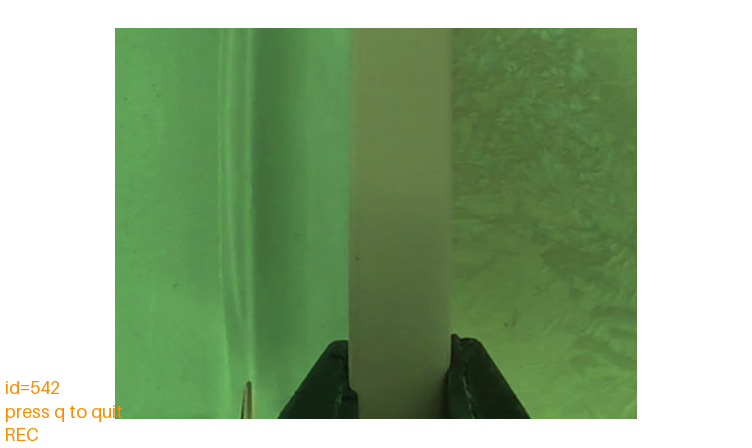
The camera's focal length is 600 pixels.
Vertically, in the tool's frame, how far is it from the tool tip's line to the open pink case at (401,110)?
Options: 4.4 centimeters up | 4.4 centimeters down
4.4 centimeters up
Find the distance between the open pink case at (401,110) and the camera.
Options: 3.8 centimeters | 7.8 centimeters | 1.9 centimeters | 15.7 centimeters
7.8 centimeters
